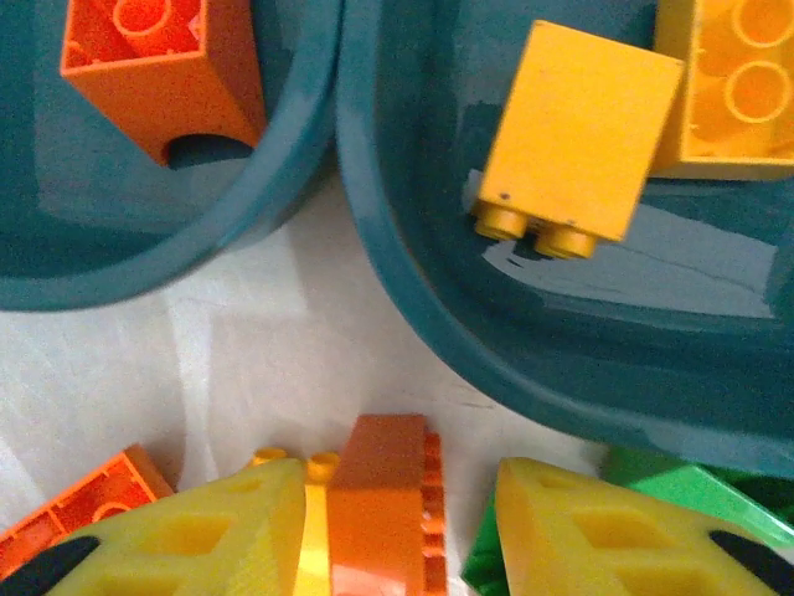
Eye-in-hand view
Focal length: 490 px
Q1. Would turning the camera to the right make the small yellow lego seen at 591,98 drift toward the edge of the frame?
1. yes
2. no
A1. 2

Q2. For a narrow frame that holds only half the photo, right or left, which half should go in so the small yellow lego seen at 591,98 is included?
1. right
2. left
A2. 1

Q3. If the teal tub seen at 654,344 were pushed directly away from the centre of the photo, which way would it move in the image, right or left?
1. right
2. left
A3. 1

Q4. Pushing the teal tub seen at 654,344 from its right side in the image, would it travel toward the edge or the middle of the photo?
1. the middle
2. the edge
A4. 1

